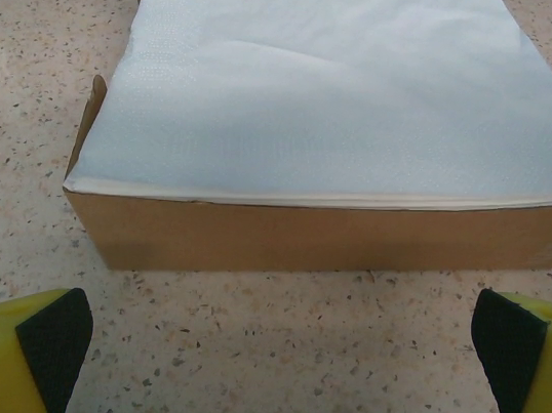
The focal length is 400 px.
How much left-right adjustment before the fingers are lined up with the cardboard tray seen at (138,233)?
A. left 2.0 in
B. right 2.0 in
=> A
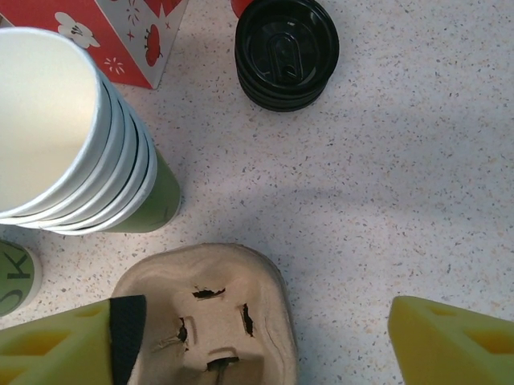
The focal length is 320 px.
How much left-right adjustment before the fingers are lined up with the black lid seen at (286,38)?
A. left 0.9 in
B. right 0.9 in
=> B
